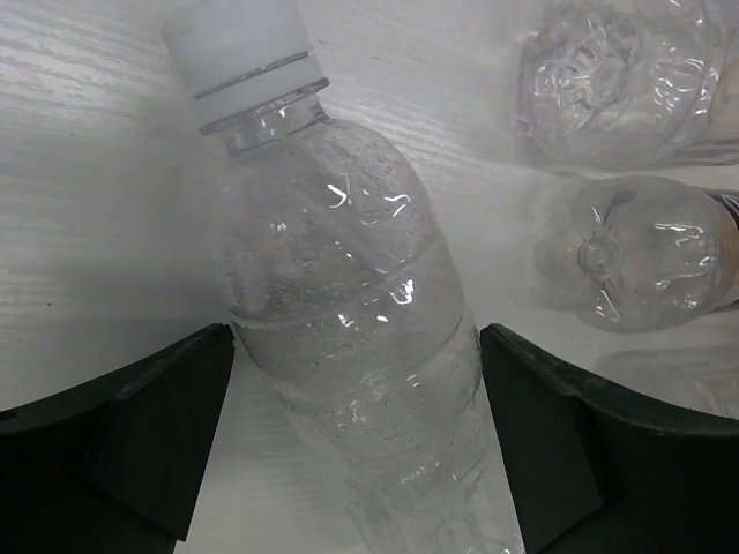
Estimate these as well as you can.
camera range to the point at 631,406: 7.8 cm
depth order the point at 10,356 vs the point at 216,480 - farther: the point at 216,480
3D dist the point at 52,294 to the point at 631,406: 14.5 cm
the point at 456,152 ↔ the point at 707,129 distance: 7.9 cm
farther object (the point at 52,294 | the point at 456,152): the point at 456,152
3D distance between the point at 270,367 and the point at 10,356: 7.3 cm
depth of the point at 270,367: 13.0 cm
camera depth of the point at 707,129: 14.1 cm
